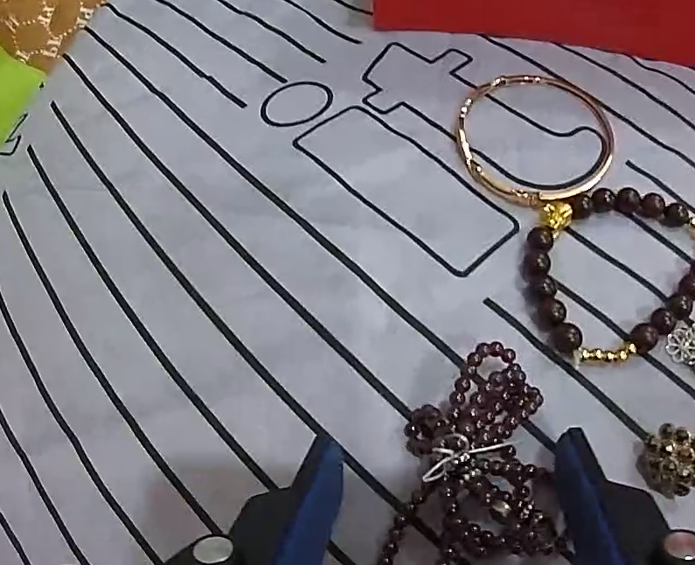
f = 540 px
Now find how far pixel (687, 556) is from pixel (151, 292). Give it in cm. 15.0
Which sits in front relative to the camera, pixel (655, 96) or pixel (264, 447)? pixel (264, 447)
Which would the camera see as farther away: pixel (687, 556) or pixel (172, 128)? pixel (172, 128)
